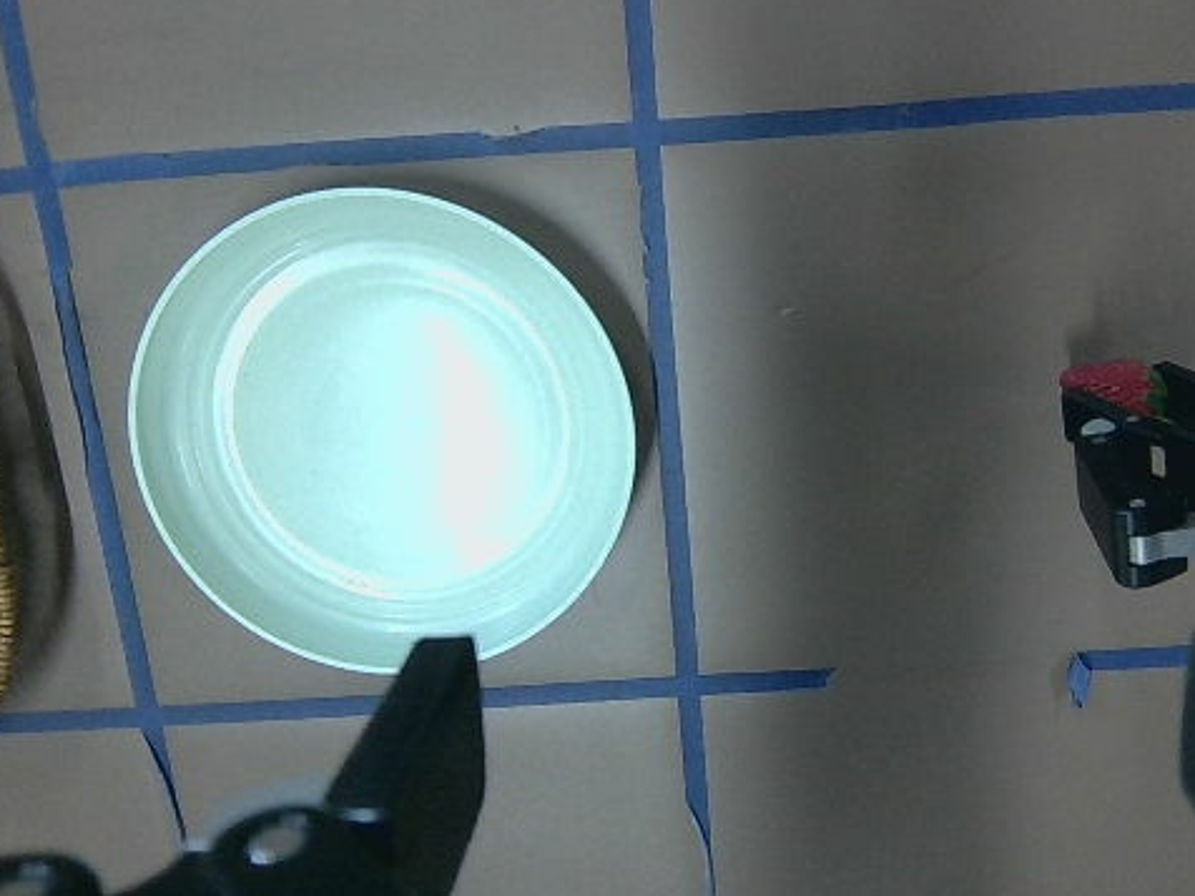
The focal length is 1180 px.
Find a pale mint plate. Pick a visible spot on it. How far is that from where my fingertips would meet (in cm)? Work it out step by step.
Where the fingertips would meet: at (830, 666), depth ~ 15.9 cm
Pale mint plate: at (382, 435), depth ~ 47.5 cm
Ahead = object depth - fingertip depth = 47.5 - 15.9 = 31.6 cm
Right of the fingertips ~ -15.8 cm
Down from the fingertips ~ -1.7 cm
Distance = sqrt(ahead**2 + right**2 + down**2) = sqrt(31.6**2 + (-15.8)**2 + (-1.7)**2) = 35.4 cm
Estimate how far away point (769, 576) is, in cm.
49.7
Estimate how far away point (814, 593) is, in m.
0.499
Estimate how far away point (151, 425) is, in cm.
46.0
